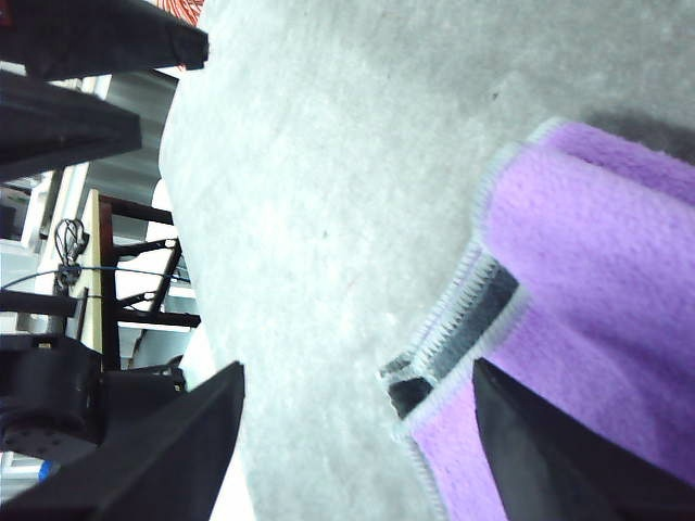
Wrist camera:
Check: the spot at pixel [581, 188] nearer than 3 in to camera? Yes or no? no
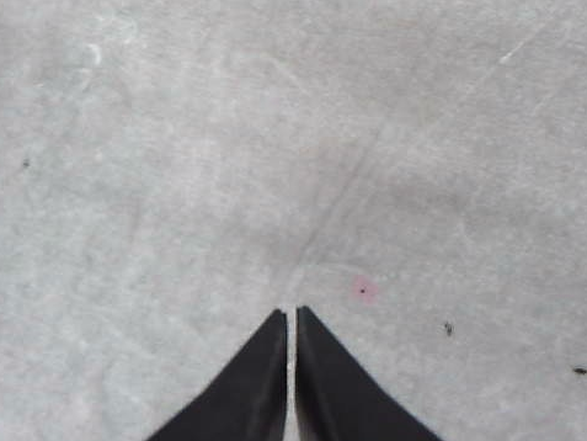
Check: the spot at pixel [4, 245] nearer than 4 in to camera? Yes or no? no
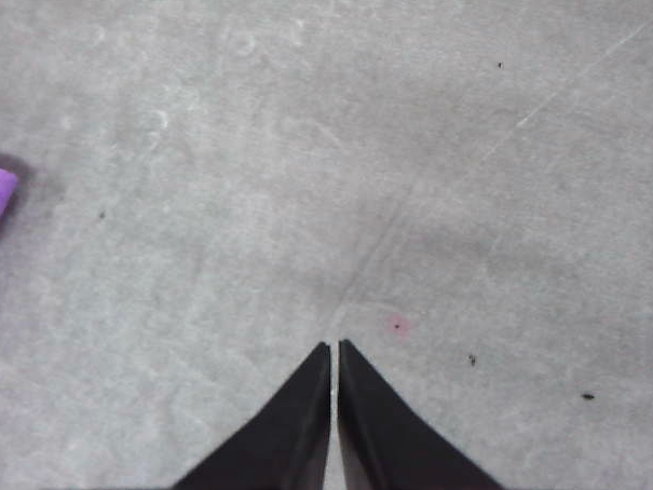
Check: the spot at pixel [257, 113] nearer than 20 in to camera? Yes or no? yes
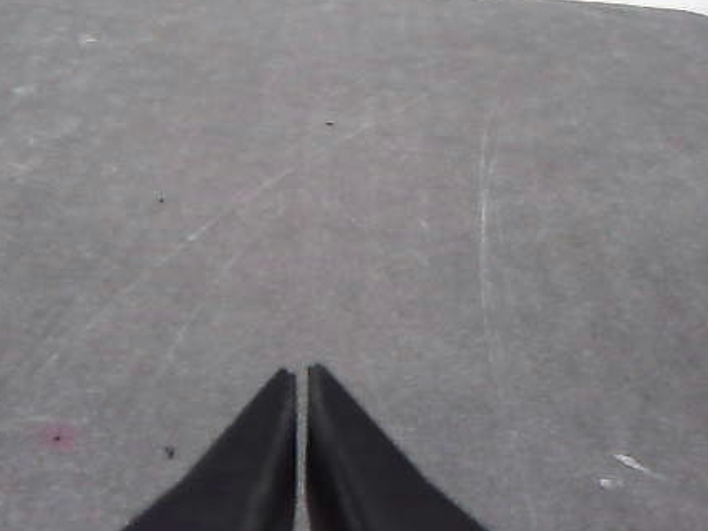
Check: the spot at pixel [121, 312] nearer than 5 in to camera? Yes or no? no
